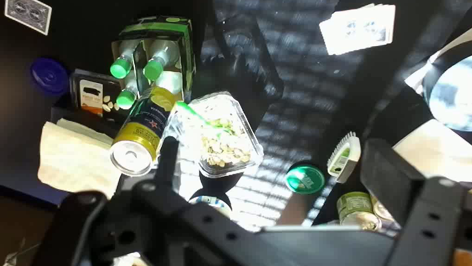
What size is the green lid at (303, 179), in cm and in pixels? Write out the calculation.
True span: about 8.5 cm
Edge pixels: (285, 179), (324, 179)
Span in the image = 324 - 285 = 39 px
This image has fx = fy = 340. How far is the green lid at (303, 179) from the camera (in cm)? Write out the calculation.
Depth = focal length * true span / span in the image = 340 * 8.5 / 39 = 74.1 cm
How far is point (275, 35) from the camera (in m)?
0.61
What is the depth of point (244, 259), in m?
0.07
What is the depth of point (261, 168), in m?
0.79
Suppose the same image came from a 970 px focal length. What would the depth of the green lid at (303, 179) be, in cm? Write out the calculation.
Depth = focal length * true span / span in the image = 970 * 8.5 / 39 = 211.4 cm
